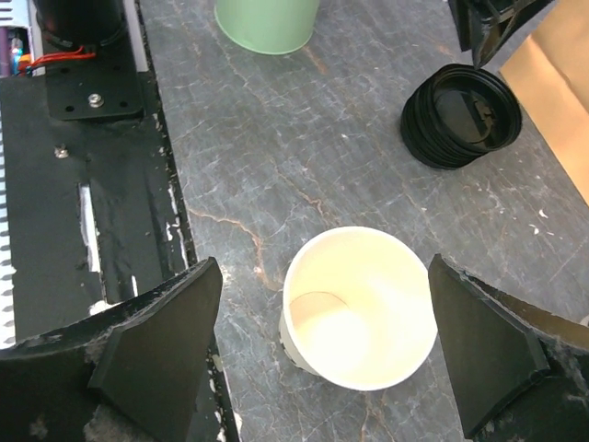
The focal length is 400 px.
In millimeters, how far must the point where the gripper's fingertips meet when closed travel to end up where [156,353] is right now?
70

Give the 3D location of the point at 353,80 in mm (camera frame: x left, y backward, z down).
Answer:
(-65, -425, -151)

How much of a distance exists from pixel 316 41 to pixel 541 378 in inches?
17.06

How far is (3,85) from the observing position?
34.4cm

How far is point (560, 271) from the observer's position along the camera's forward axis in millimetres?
377

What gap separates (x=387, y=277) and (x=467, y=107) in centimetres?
20.9

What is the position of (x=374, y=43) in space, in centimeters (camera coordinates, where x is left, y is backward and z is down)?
(-9.3, -45.4, -20.5)

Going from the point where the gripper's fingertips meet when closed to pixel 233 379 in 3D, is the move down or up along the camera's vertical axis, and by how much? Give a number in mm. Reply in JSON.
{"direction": "down", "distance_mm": 96}

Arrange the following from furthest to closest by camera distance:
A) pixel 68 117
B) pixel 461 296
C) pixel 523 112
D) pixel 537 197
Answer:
pixel 523 112, pixel 537 197, pixel 68 117, pixel 461 296

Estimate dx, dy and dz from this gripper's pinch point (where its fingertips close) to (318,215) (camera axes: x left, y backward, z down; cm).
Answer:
(-1.1, -20.4, -2.3)

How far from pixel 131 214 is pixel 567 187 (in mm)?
448

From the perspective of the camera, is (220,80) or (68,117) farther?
(220,80)

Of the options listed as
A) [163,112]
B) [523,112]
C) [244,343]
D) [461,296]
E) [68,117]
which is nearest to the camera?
[461,296]

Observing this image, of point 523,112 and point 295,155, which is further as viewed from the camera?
point 523,112

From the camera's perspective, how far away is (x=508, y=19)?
0.280 m

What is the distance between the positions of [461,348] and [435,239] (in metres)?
0.270

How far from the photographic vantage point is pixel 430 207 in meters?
0.378

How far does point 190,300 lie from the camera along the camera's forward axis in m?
0.119

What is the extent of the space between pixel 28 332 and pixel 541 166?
50.0cm

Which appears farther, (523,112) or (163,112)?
(523,112)

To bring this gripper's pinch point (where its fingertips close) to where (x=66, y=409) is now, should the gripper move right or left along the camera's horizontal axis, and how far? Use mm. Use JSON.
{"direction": "left", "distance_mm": 47}

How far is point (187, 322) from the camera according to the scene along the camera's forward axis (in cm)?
11.5

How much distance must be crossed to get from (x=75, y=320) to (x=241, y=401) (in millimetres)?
126

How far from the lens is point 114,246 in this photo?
0.309 m

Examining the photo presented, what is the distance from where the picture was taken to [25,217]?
30.5 cm

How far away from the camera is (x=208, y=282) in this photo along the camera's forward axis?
135 mm

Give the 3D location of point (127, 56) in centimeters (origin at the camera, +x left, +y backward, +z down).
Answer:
(14.9, -37.0, -14.8)
